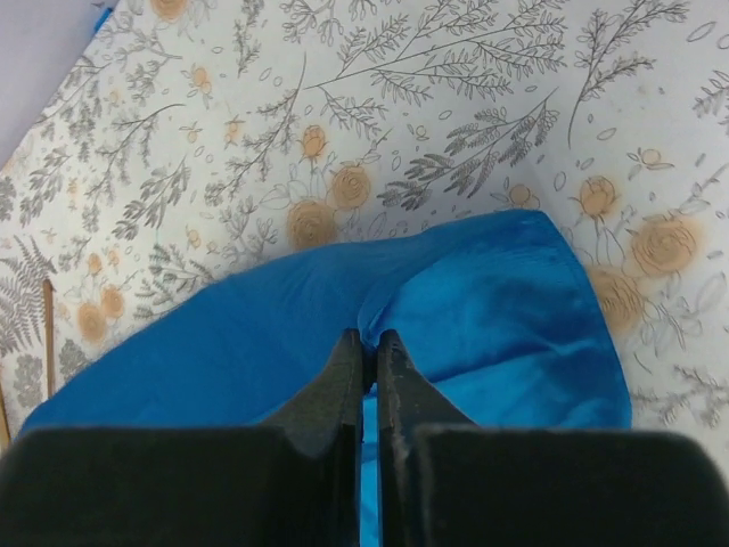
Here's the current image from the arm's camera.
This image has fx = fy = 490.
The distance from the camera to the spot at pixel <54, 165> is 17.5 inches.
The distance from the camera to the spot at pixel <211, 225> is 14.5 inches.
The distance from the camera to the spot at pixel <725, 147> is 8.6 inches.
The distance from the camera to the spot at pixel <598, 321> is 9.9 inches.
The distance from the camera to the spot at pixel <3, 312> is 20.5 inches.
